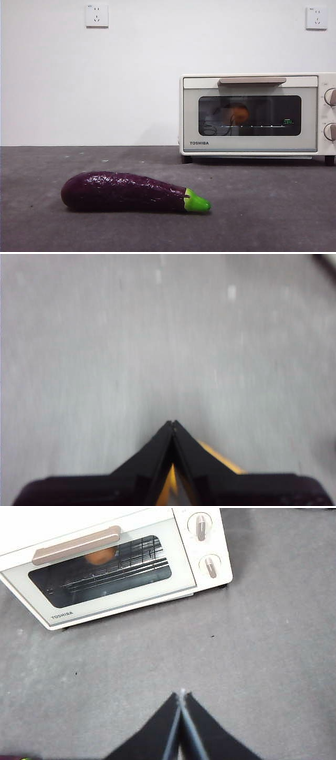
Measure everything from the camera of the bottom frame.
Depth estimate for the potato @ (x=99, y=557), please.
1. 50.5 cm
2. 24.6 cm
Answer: 1
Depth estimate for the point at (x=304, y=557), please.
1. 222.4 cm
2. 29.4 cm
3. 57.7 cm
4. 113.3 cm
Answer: 3
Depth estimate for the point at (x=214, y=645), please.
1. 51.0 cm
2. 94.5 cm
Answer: 1
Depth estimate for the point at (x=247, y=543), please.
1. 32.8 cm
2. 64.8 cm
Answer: 2
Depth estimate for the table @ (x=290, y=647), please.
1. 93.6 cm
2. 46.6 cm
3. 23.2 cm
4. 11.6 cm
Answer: 2
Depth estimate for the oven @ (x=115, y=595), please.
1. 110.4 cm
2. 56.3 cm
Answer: 2
